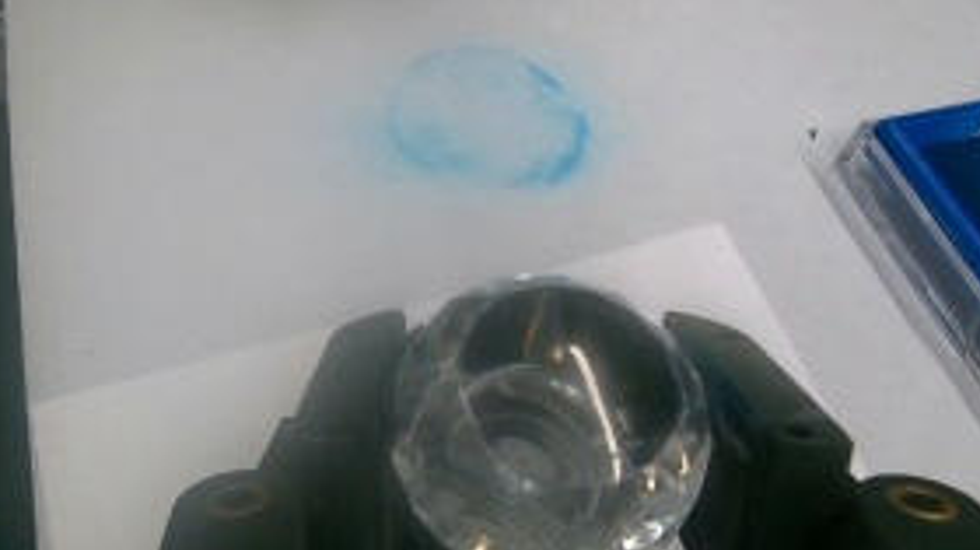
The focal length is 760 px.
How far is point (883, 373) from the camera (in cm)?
16.2
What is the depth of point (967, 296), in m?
0.162
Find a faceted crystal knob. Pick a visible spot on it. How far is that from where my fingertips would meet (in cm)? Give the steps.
Where the fingertips would meet: at (531, 401), depth ≈ 11.2 cm
Faceted crystal knob: at (551, 418), depth ≈ 8.7 cm
Ahead = object depth - fingertip depth = 8.7 - 11.2 = -2.5 cm
Right of the fingertips ≈ 0.0 cm
Down from the fingertips ≈ 0.1 cm
Straight-line distance = √(ahead² + right² + down²) = √((-2.5)² + 0.0² + 0.1²) = 2.5 cm
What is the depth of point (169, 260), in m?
0.157
